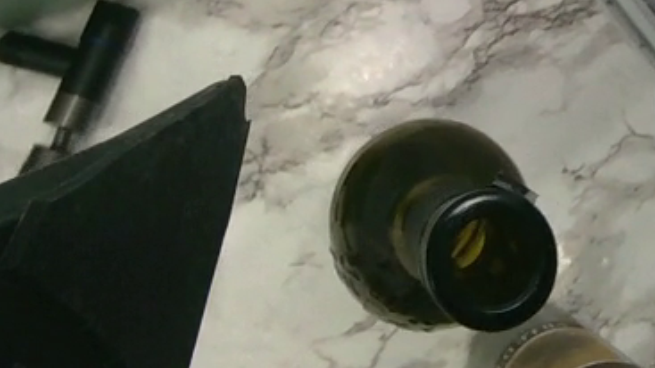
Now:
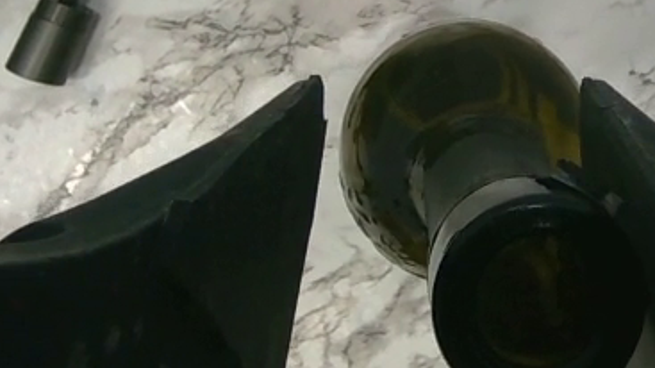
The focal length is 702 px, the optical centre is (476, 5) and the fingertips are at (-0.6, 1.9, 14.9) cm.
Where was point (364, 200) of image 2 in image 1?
[355, 266]
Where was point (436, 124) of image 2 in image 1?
[403, 192]
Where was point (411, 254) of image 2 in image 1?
[397, 307]
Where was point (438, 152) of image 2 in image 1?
[408, 210]
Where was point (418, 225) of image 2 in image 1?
[405, 279]
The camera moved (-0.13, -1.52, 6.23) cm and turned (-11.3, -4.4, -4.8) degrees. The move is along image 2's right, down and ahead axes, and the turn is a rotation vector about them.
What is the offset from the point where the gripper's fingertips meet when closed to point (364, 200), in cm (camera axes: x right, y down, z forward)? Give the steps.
Same point in image 1: (355, 266)
Lens distortion: small
With the camera's turn undone = (355, 266) rotated by (11.3, 4.4, 4.8) degrees = (400, 108)
Disparity in y = 108 - 200 = -92 px
Pixels from centre = 108 - 5 = 103 px
Depth = (focal length · move down - pixels from centre · move ahead) / disparity = (702 · (-1.52) - 103 · 6.23) / (-92) = (-1067.04 - 641.69) / (-92) = -1708.73 / (-92) = 18.6 cm
Right of the camera = (x - centre x) · depth / focal length = (364 - 476) · 18.6 / 702 = -3.0 cm
Down from the camera = (y - centre y) · depth / focal length = (200 - 5) · 18.6 / 702 = 5.2 cm
From the fingertips = (right, down, depth) - fingertips = (-3.0, 5.2, 18.6) - (-0.6, 1.9, 14.9) = (-2.4, 3.3, 3.7) cm
Between the fingers? no
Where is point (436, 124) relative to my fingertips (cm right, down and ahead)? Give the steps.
Same point in image 1: (403, 192)
Lens distortion: small
With the camera's turn undone = (403, 192) rotated by (11.3, 4.4, 4.8) degrees = (450, 45)
Disparity in y = 45 - 124 = -79 px
Pixels from centre = 45 - 5 = 40 px
Depth = (focal length · move down - pixels from centre · move ahead) / disparity = (702 · (-1.52) - 40 · 6.23) / (-79) = (-1067.04 - 249.2) / (-79) = -1316.24 / (-79) = 16.7 cm
Right of the camera = (x - centre x) · depth / focal length = (436 - 476) · 16.7 / 702 = -1.0 cm
Down from the camera = (y - centre y) · depth / focal length = (124 - 5) · 16.7 / 702 = 2.8 cm
From the fingertips = (right, down, depth) - fingertips = (-1.0, 2.8, 16.7) - (-0.6, 1.9, 14.9) = (-0.4, 0.9, 1.8) cm
Between the fingers? no
